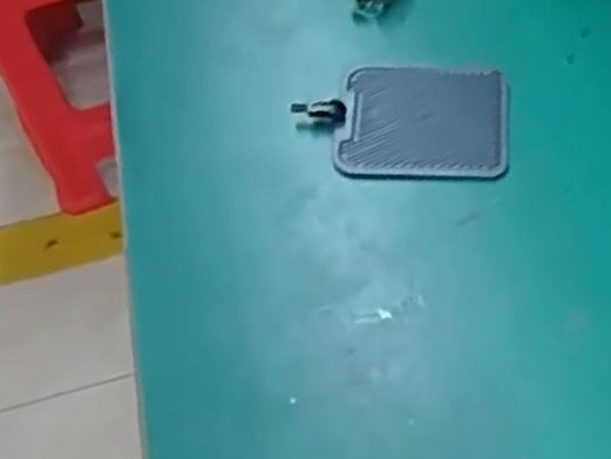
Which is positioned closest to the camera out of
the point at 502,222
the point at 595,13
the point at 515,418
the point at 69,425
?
the point at 515,418

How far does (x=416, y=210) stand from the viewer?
0.461m

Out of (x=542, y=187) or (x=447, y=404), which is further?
(x=542, y=187)

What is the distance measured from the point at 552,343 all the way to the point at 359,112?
0.177m

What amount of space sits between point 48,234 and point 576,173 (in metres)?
1.114

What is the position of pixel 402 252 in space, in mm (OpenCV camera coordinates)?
(52, 12, 450)

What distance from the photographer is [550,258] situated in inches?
17.08

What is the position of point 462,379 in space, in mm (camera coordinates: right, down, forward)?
(76, 72, 410)

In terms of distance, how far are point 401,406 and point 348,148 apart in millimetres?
152

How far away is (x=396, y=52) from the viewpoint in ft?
1.686

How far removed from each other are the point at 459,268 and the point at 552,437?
96mm

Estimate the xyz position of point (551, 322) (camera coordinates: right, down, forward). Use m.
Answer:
(0.122, 0.047, 0.416)

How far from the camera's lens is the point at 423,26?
524mm

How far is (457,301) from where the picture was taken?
1.410ft

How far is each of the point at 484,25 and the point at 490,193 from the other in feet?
0.404

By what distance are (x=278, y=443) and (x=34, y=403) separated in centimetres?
97.0

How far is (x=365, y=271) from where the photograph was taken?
0.450 metres

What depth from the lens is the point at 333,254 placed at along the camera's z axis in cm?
45.8

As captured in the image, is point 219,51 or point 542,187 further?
point 219,51

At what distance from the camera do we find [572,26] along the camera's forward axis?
499 mm

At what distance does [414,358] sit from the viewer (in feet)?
1.382

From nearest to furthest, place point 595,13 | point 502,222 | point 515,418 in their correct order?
point 515,418, point 502,222, point 595,13
